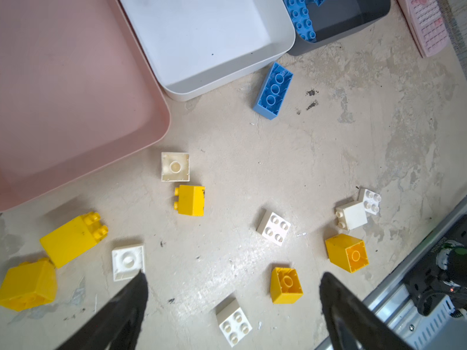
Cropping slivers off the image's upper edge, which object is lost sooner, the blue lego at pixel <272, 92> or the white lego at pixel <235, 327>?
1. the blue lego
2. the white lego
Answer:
1.
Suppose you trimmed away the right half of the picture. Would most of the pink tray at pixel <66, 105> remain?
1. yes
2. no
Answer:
1.
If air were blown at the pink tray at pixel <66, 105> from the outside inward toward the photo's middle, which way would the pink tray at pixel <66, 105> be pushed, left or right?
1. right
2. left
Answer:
1.
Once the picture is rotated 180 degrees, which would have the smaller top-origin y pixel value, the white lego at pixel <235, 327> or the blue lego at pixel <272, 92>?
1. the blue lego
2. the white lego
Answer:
2.
